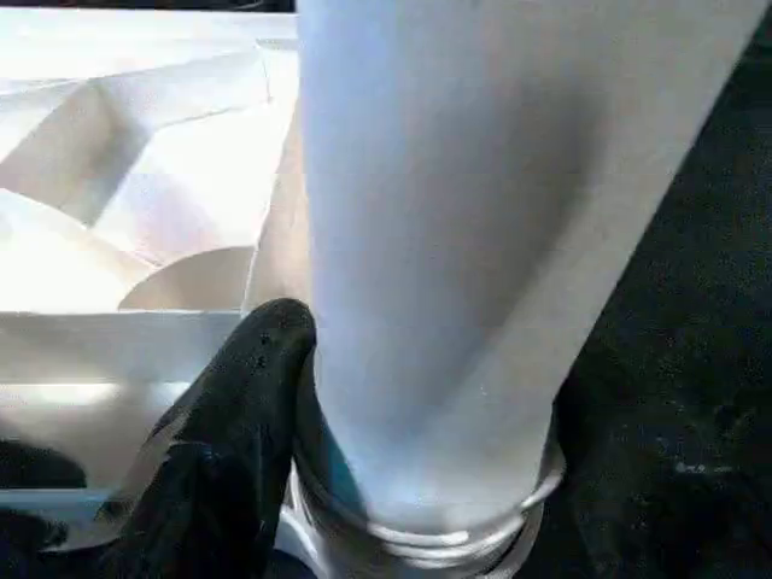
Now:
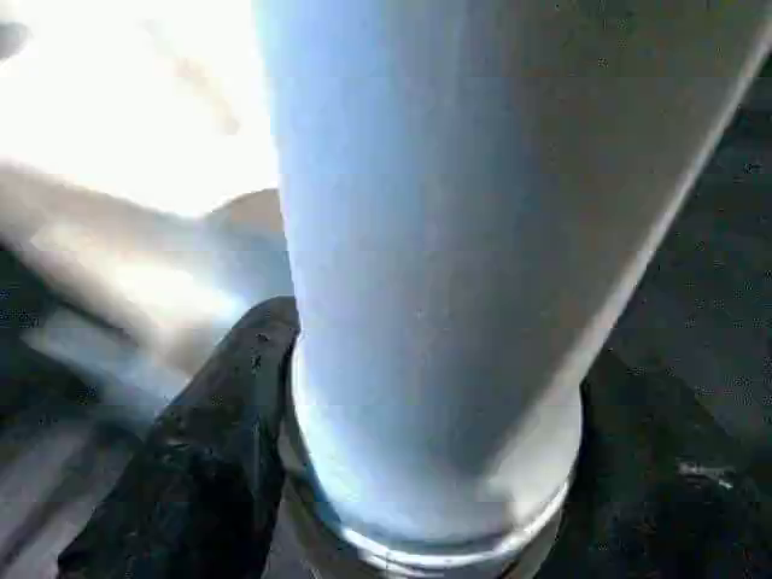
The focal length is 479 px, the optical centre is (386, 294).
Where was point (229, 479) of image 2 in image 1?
on the gripper
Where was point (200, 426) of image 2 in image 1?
on the gripper
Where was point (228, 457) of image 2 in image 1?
on the gripper
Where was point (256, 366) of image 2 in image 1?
on the gripper
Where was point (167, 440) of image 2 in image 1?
on the gripper
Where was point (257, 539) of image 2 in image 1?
on the gripper
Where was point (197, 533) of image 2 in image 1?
on the gripper
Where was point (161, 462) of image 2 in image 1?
on the gripper
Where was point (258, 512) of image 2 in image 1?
on the gripper
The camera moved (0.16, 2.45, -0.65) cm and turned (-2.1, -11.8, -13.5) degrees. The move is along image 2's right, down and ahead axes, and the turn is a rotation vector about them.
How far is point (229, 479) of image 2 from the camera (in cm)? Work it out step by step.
Match in image 1: it moves with the camera, so can't triangulate
Depth ≈ 6.5 cm
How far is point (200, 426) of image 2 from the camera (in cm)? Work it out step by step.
Match in image 1: it moves with the camera, so can't triangulate
Depth ≈ 6.7 cm
